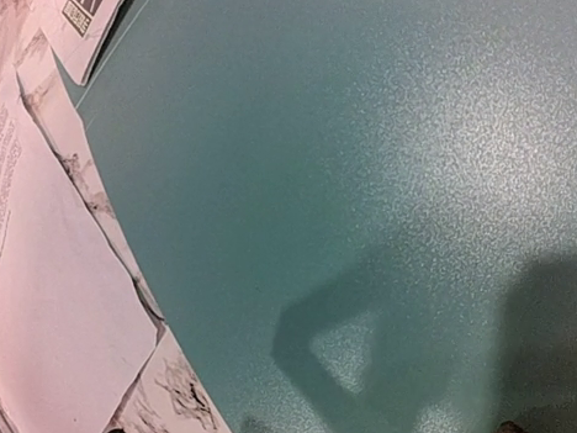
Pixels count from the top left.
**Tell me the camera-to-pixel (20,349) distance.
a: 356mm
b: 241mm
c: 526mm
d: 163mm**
b

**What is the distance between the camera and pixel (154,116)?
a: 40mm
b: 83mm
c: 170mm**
c

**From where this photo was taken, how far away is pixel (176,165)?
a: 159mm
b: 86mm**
a

